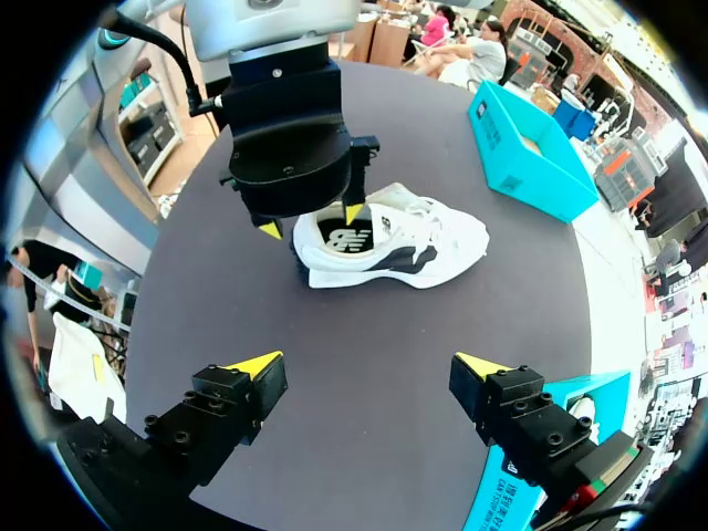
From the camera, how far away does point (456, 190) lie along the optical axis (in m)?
0.423

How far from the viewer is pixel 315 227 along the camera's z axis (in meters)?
0.255

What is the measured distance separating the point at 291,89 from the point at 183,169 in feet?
6.308

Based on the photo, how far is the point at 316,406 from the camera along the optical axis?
265 millimetres

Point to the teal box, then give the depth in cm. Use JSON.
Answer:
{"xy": [531, 156], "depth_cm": 32.7}

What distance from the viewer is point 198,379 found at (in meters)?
0.060

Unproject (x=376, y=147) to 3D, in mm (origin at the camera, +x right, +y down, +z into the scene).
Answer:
(6, -103, 174)

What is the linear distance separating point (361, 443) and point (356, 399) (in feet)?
0.217

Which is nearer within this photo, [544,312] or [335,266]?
[335,266]

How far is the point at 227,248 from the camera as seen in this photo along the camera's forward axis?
0.320 m

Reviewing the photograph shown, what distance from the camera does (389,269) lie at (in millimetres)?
306

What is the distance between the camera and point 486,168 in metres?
0.459

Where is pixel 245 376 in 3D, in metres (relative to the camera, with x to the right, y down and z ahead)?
(-0.046, 0.039, 0.072)

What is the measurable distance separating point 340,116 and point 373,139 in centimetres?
6.7

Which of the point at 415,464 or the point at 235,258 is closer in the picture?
the point at 415,464

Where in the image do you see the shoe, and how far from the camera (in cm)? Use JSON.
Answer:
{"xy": [409, 245], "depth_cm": 27.2}

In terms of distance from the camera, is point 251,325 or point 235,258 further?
point 235,258

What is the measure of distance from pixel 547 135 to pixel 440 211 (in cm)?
68.3

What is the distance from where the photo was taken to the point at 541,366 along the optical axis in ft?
1.056
